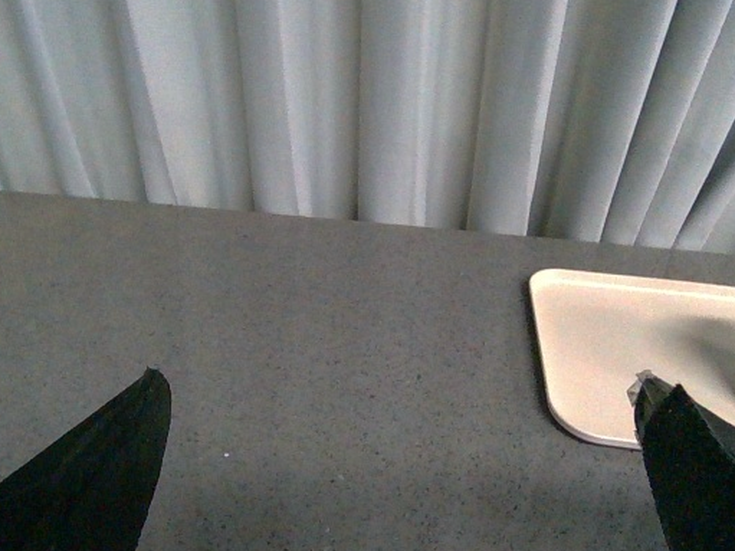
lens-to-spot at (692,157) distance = 59 cm.
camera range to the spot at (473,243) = 67 cm.
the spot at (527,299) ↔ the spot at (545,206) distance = 18 cm.
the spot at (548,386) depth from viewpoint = 45 cm.
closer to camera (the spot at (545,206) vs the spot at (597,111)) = The spot at (597,111).
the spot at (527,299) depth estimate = 56 cm.
